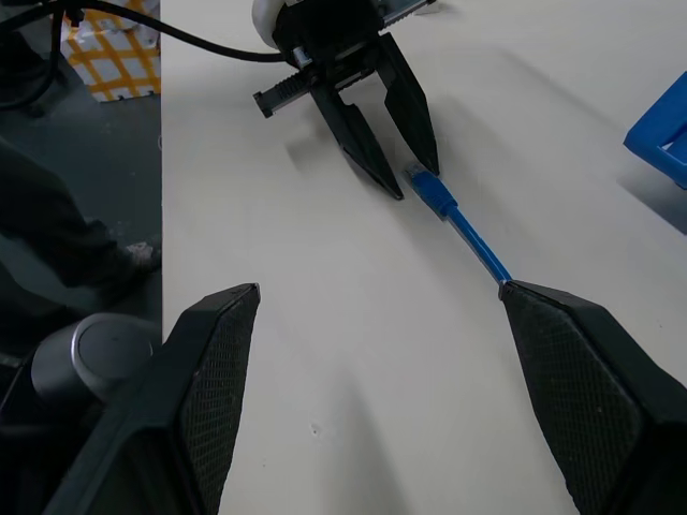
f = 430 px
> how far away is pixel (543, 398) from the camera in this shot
8.1 cm
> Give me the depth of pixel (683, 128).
16.1 cm
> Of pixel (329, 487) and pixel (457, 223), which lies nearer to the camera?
Pixel (329, 487)
